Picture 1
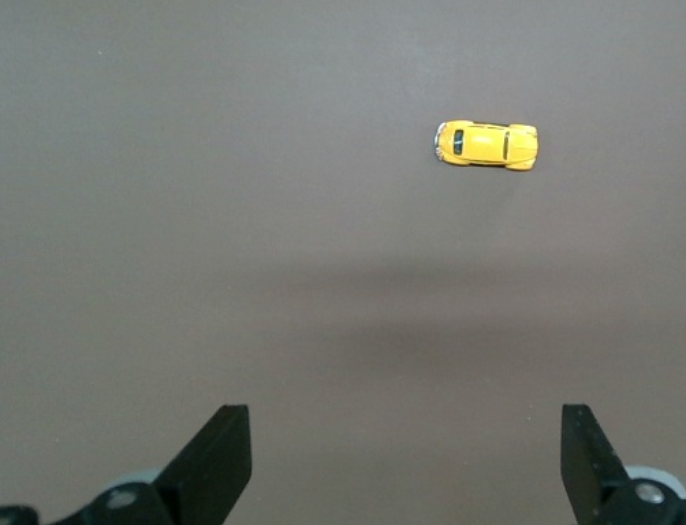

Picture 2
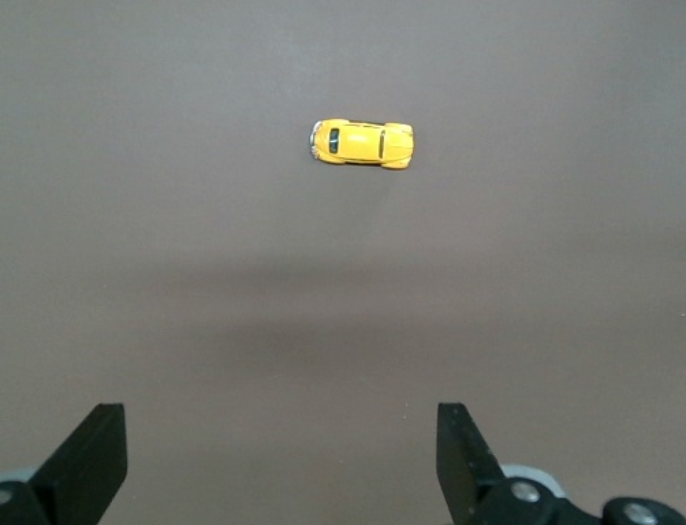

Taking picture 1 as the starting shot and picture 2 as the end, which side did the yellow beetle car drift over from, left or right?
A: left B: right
B

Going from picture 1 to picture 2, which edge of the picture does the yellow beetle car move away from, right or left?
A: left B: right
B

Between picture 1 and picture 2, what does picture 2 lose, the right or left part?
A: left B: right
A

